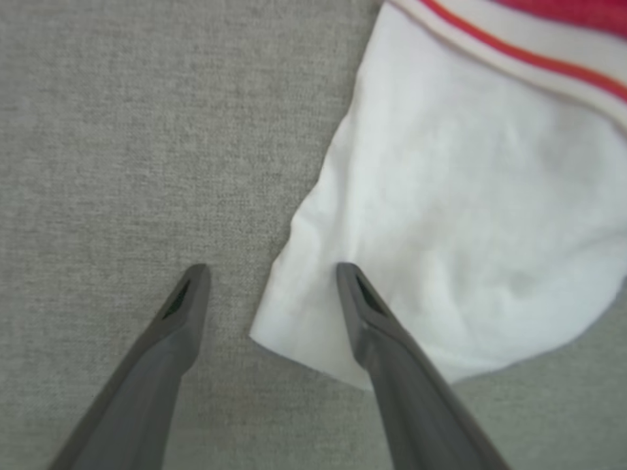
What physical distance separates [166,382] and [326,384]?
0.181 feet

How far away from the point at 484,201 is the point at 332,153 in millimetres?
52

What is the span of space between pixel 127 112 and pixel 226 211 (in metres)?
0.04

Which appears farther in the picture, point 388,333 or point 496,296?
point 496,296

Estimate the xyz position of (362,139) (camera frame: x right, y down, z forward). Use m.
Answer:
(0.015, -0.031, 0.106)

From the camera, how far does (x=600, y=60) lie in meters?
0.11

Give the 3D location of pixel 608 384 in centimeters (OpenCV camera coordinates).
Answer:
(11.8, 6.0, 13.0)

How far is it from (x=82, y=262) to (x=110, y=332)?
23 millimetres

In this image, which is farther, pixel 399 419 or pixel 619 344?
pixel 619 344

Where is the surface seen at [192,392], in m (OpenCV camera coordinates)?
(-0.038, 0.050, 0.094)

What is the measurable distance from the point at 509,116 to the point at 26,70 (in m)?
0.16

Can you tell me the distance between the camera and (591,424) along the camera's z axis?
129 mm

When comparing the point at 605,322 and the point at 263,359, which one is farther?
the point at 605,322

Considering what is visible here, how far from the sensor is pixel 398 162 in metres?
0.11

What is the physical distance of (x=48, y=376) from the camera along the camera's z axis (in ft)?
0.27

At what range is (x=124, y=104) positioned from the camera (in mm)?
94

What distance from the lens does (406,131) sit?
0.11 meters

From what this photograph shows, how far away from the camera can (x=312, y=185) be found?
105 millimetres

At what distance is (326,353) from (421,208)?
0.185ft

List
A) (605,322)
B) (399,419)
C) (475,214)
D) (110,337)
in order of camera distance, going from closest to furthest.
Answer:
(399,419)
(110,337)
(475,214)
(605,322)

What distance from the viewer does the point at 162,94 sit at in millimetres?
97

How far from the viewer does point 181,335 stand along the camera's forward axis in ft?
0.24

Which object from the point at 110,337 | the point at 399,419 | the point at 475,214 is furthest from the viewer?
the point at 475,214
